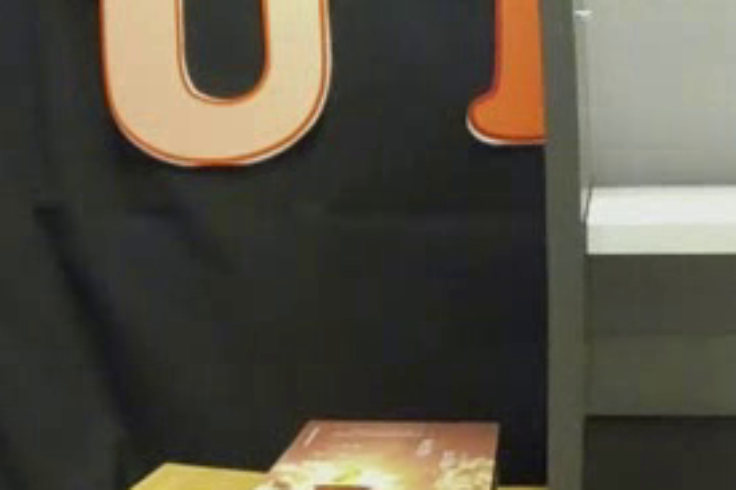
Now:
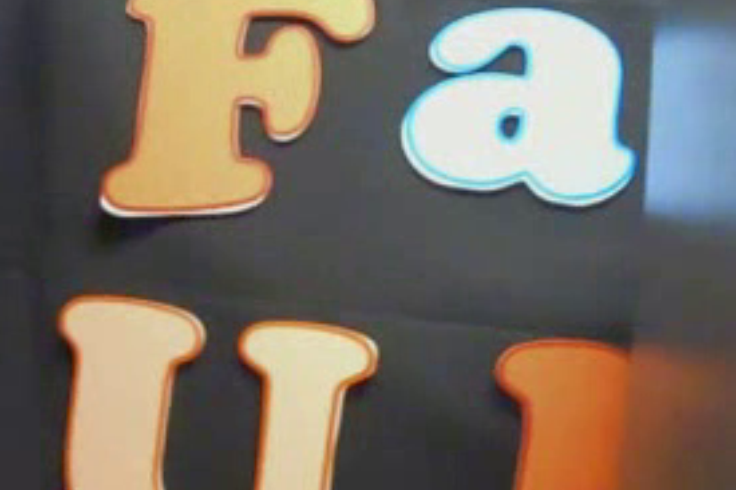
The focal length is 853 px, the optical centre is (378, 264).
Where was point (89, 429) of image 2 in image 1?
[120, 49]
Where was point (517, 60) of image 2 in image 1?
out of view
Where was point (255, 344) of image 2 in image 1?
out of view
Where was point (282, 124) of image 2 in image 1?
out of view
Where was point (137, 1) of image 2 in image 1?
out of view
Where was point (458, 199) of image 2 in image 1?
out of view
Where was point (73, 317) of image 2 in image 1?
out of view
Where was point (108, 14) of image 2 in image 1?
out of view
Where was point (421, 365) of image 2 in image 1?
out of view
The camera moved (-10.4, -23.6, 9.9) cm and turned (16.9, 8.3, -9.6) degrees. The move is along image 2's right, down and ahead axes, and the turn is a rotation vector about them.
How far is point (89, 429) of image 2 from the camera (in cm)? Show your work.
In image 1: (120, 49)
Lens distortion: too large to triangulate
Depth by eye ≈ 79.6 cm
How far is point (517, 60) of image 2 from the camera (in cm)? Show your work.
In image 1: out of view, so can't triangulate
Depth by eye ≈ 84.0 cm
